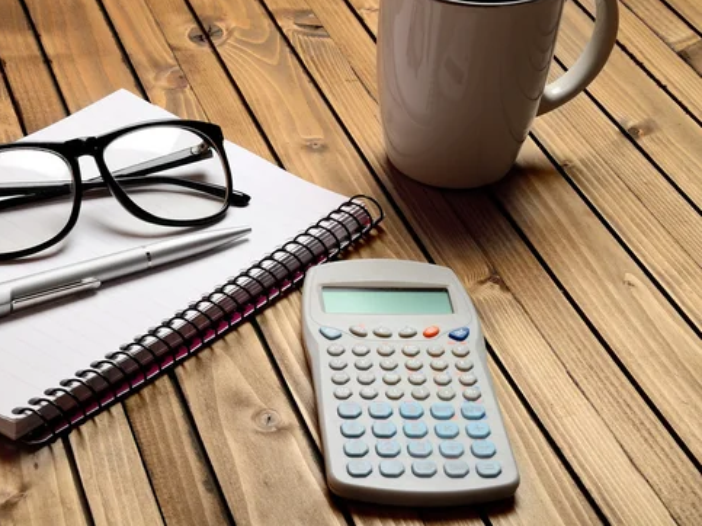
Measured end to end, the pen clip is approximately 0.039 m.
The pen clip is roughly 0.005 m across.
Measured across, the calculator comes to 0.072 m.
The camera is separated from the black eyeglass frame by 0.790 m.
